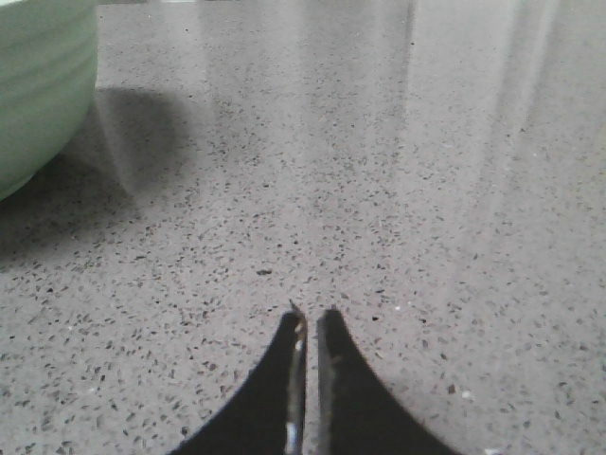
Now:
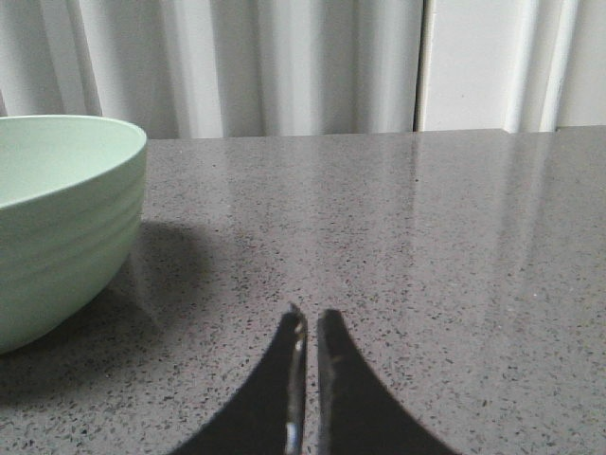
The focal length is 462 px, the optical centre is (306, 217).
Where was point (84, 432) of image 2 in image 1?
[50, 291]
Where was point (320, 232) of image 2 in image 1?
[305, 97]
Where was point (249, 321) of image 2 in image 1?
[227, 184]
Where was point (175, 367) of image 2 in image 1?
[147, 228]
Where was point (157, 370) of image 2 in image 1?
[128, 231]
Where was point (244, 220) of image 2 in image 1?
[221, 85]
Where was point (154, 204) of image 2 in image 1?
[120, 69]
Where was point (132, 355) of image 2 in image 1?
[100, 218]
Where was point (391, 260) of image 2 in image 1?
[382, 123]
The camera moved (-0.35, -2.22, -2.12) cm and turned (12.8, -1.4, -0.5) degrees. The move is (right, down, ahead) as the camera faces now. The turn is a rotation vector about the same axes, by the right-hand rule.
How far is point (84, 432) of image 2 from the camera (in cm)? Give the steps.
Match in image 1: (50, 291)
Lens distortion: small
With the camera's turn undone = (50, 291) rotated by (-12.8, 1.4, 0.5) degrees = (48, 398)
Parallax in x = 48 - 84 = -36 px
Pixels from centre = 48 - 306 = -258 px
Depth = (focal length × move right - pixels from centre × move ahead) / parallax = (462 × (-0.35) - (-258) × (-2.12)) / (-36) = (-161.7 - 546.96) / (-36) = -708.66 / (-36) = 19.7 cm
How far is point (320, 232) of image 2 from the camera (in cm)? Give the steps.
Match in image 1: (305, 97)
Lens distortion: small
With the camera's turn undone = (305, 97) rotated by (-12.8, 1.4, 0.5) degrees = (317, 203)
Parallax in y = 203 - 232 = -29 px
Pixels from centre = 203 - 217 = -14 px
Depth = (focal length × move down - pixels from centre × move ahead) / parallax = (462 × (-2.22) - (-14) × (-2.12)) / (-29) = (-1025.64 - 29.68) / (-29) = -1055.32 / (-29) = 36.4 cm
